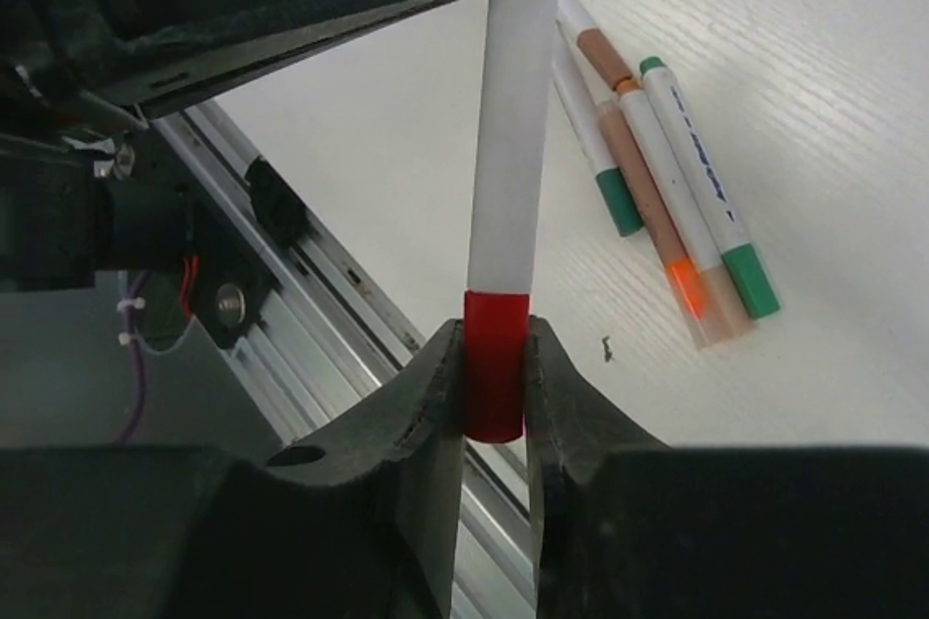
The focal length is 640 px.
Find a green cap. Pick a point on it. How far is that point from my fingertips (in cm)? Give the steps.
Where the fingertips would meet: pixel (496, 332), depth ≈ 14.9 cm
Green cap: pixel (752, 285), depth ≈ 25.9 cm
Ahead = object depth − fingertip depth = 25.9 − 14.9 = 11.0 cm
Right of the fingertips ≈ 10.0 cm
Down from the fingertips ≈ -0.5 cm
Straight-line distance = √(ahead² + right² + down²) = √(11.0² + 10.0² + (-0.5)²) = 14.9 cm
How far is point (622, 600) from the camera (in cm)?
3.0
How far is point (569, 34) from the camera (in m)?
0.308
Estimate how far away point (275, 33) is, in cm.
9.1
